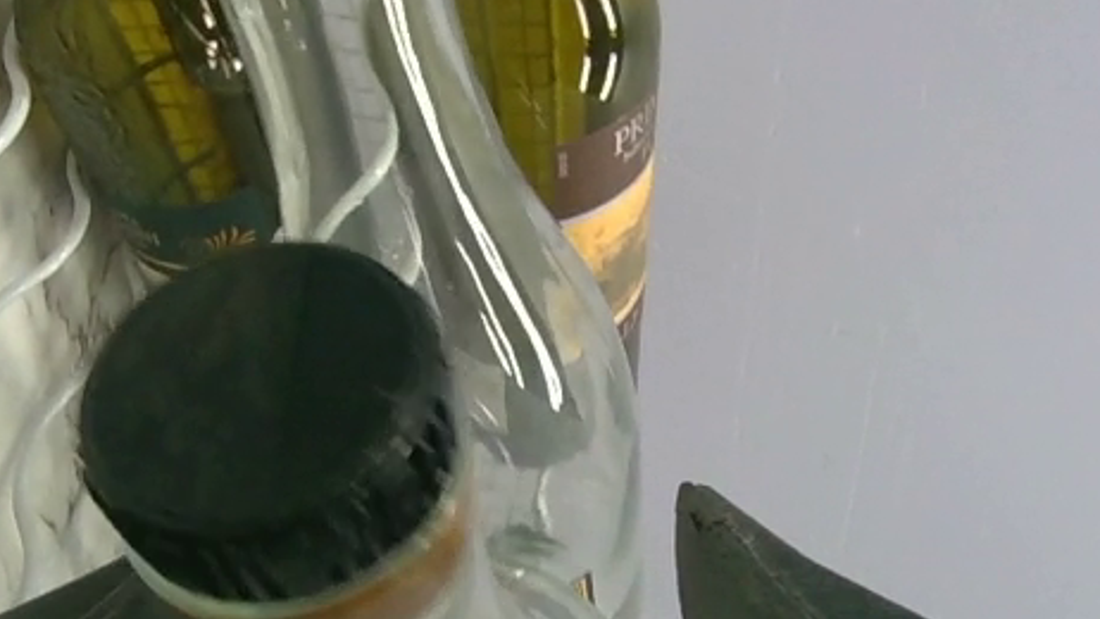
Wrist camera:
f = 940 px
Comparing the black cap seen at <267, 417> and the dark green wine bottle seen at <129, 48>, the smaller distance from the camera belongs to the black cap.
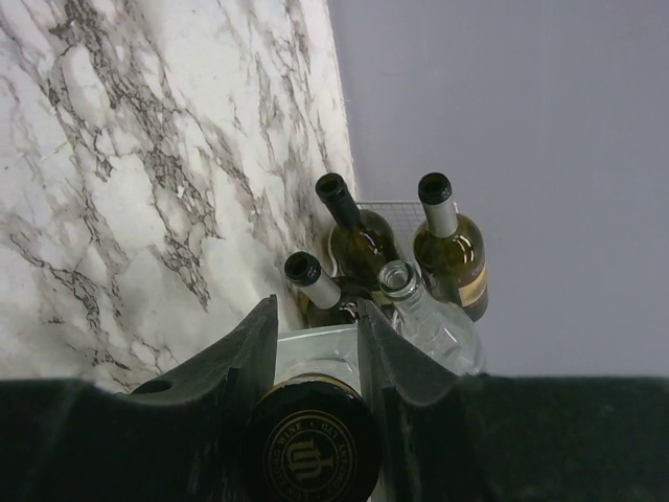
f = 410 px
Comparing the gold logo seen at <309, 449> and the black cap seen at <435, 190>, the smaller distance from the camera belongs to the gold logo.
